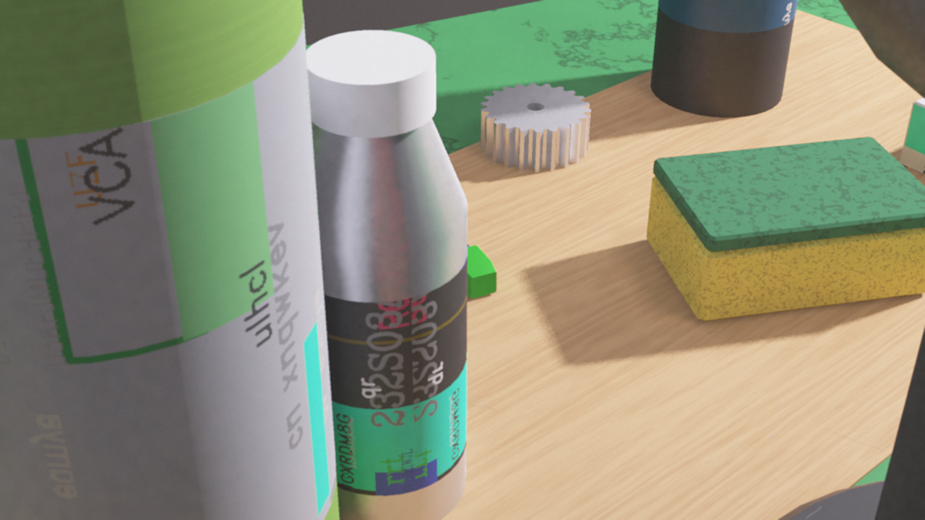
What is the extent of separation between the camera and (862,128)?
0.54 metres

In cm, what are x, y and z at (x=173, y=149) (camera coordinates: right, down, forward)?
(-4.8, -1.8, 20.4)

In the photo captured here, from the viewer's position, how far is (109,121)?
0.642 feet

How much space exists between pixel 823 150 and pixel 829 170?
1.5cm

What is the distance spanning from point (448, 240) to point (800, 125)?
29.3 centimetres

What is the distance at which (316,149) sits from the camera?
0.932 feet

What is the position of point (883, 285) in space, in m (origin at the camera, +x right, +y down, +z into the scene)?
(0.144, 0.009, 0.422)

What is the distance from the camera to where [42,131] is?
0.19 metres

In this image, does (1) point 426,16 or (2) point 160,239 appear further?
(1) point 426,16

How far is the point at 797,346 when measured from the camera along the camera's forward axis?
405 millimetres

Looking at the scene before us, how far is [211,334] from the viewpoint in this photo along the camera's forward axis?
22.6 cm

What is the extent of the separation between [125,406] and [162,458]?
0.049ft

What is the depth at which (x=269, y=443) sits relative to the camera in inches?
9.85

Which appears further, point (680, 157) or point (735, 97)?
point (735, 97)

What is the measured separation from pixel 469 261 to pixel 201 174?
8.78 inches

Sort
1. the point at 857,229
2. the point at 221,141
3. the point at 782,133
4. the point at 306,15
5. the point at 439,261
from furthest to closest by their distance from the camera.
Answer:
the point at 306,15 → the point at 782,133 → the point at 857,229 → the point at 439,261 → the point at 221,141

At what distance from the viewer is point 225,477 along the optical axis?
0.24 metres

